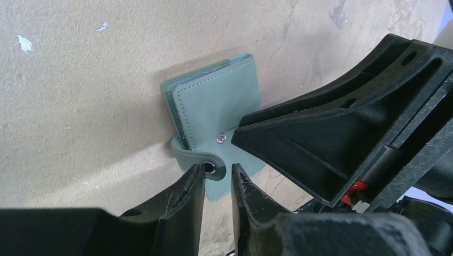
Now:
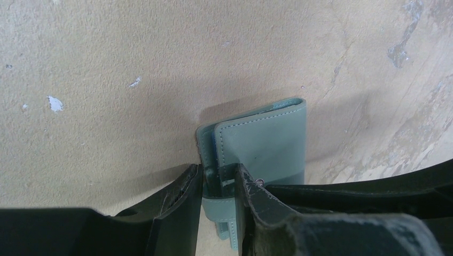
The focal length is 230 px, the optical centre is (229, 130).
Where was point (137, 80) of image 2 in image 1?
[104, 25]
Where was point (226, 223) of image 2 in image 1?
hidden
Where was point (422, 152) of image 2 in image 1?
hidden
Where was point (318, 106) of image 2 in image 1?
[274, 61]
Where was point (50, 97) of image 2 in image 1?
[19, 37]
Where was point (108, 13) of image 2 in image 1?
out of view
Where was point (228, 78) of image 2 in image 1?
[189, 29]
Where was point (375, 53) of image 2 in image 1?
[318, 13]
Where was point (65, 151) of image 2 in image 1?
[39, 93]
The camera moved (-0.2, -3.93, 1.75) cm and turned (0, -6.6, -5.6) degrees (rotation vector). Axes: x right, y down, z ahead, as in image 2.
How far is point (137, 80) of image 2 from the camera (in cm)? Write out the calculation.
Match in image 1: (104, 25)
Lens distortion: small
Without the rotation = (104, 25) rotated by (0, 6.6, 5.6) degrees = (146, 20)
Parallax in y = 20 - 80 = -60 px
Pixels from centre = 20 - 130 = -110 px
Depth = (focal length * move down - pixels from centre * move ahead) / parallax = (230 * (-3.93) - (-110) * 1.75) / (-60) = (-903.9 - (-192.5)) / (-60) = -711.4 / (-60) = 11.9 cm
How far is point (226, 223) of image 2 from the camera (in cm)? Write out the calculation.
Match in image 1: hidden, so can't triangulate
Depth ~ 17.7 cm
